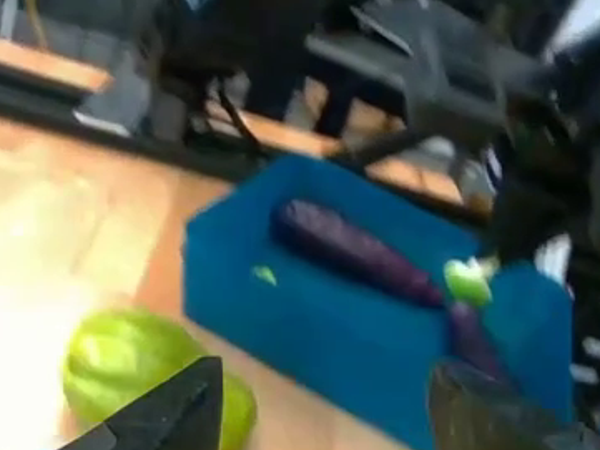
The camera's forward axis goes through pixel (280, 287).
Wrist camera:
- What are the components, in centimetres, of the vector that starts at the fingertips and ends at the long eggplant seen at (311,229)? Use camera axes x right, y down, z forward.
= (1.6, -6.8, 34.2)
